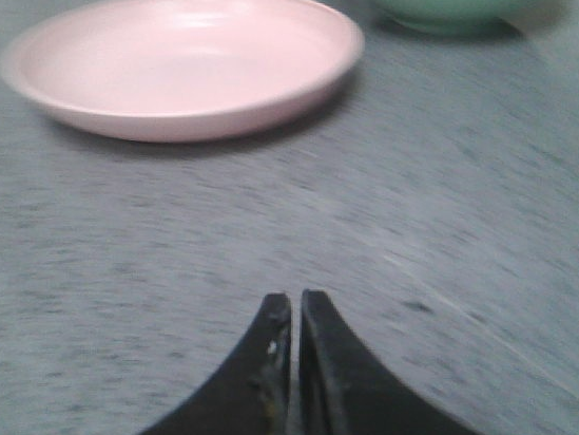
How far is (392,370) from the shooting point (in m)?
0.16

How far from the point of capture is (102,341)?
0.17 m

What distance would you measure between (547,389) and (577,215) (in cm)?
8.9

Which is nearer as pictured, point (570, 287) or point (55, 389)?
point (55, 389)

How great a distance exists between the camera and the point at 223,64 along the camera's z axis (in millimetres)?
342

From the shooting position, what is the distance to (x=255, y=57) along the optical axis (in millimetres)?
348

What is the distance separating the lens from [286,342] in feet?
0.30

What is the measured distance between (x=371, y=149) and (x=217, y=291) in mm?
116

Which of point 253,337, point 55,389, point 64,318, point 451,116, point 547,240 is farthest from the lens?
point 451,116

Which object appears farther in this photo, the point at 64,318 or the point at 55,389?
the point at 64,318

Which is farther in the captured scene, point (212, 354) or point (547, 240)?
point (547, 240)

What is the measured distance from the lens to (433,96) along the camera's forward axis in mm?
304

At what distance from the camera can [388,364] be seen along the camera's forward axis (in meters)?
0.16

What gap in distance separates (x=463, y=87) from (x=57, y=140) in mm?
233

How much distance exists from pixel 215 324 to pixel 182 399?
28mm

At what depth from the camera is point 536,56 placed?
344mm

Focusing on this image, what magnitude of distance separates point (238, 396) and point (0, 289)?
0.501 feet

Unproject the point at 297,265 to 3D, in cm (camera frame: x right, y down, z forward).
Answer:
(0.3, 1.8, 19.3)

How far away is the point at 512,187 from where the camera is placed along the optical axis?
0.23 metres

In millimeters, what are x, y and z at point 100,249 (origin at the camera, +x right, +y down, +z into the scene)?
(-74, 13, 206)

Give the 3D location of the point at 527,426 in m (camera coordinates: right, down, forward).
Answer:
(0.064, 0.056, 0.142)

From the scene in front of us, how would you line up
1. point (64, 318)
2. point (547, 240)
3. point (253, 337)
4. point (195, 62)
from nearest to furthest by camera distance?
point (253, 337)
point (64, 318)
point (547, 240)
point (195, 62)

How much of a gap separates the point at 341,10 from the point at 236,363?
41.2cm
